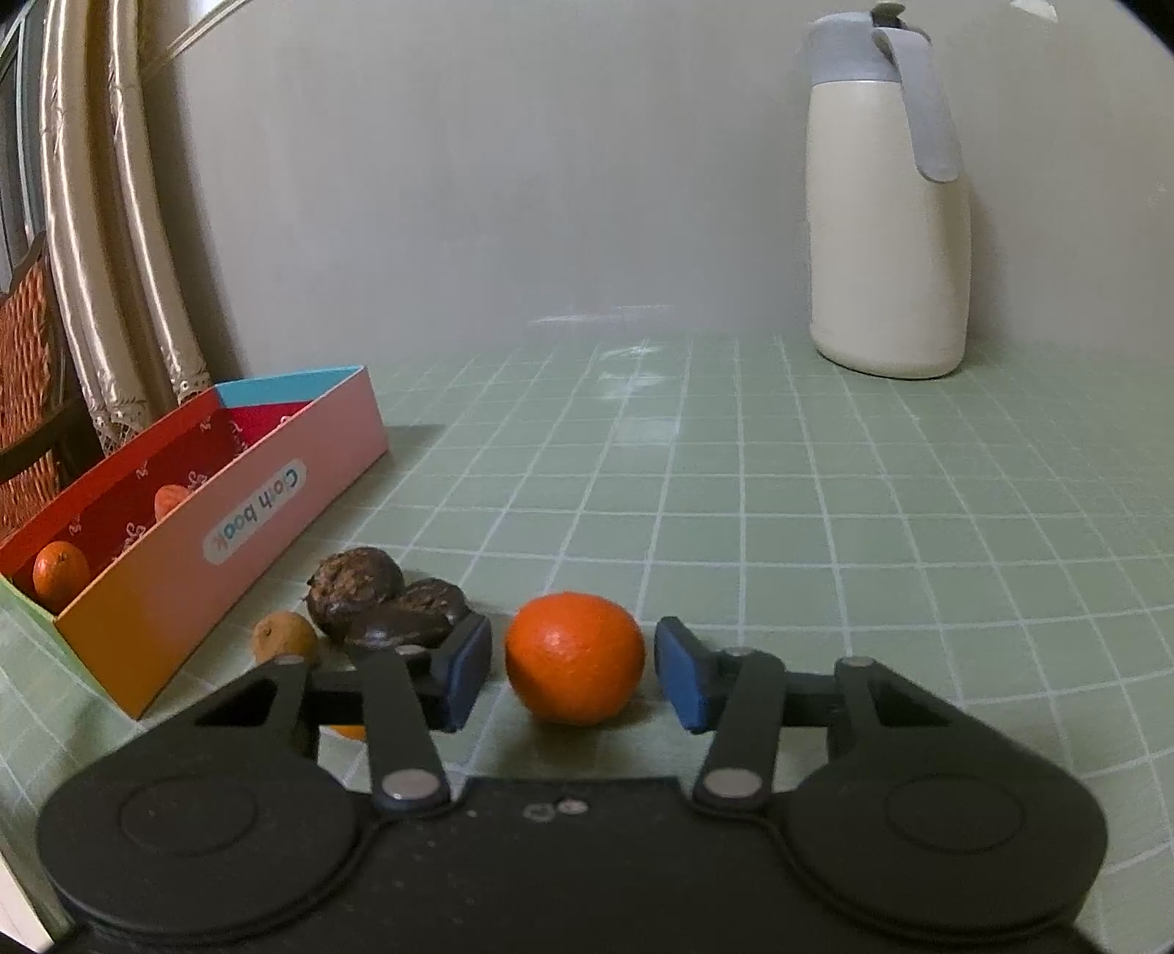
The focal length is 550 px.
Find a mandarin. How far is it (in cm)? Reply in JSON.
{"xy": [574, 659], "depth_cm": 13.3}
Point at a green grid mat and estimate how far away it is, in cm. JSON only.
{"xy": [808, 514], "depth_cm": 21.7}
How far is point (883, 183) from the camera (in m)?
0.254
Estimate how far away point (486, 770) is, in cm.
13.9
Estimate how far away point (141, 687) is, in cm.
16.0
